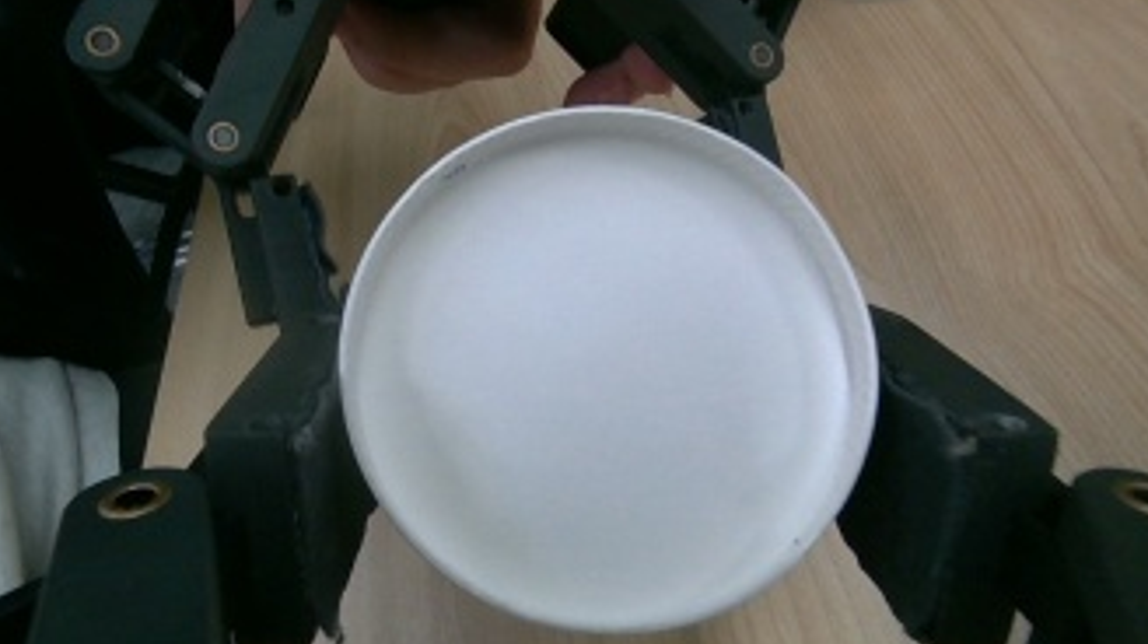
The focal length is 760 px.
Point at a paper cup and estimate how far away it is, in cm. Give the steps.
Location: (610, 355)
Opposite edges: (341, 371), (873, 371)
Span in pixels = 873 - 341 = 532 px
Physical span ≈ 5.4 cm
Depth = focal length · physical span / span in pixels = 760 · 5.4 / 532 = 7.7 cm
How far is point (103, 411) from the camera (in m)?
0.342
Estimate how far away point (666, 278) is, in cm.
8.0
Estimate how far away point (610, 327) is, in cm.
7.9
